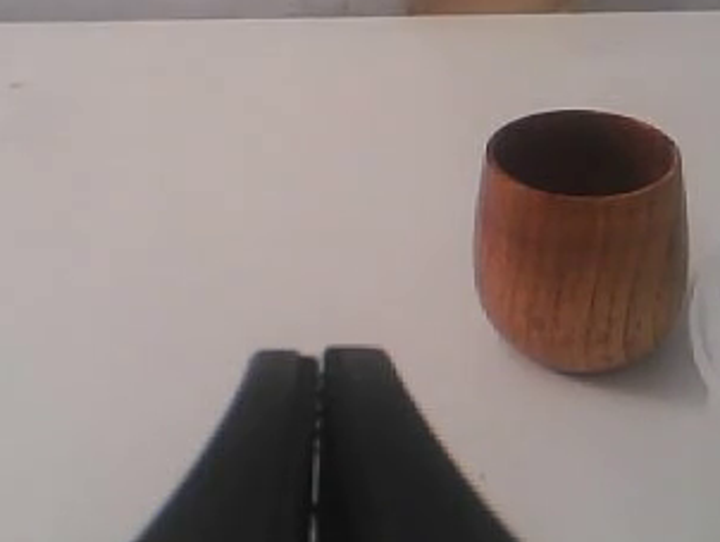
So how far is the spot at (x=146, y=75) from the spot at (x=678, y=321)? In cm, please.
roughly 33.5 cm

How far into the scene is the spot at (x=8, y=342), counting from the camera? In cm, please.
roughly 45.2 cm

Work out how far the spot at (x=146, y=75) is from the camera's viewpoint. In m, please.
roughly 0.637 m

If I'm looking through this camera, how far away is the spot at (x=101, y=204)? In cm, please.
roughly 52.9 cm

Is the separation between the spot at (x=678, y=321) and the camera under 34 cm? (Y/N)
N

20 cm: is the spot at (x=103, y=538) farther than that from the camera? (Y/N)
Y

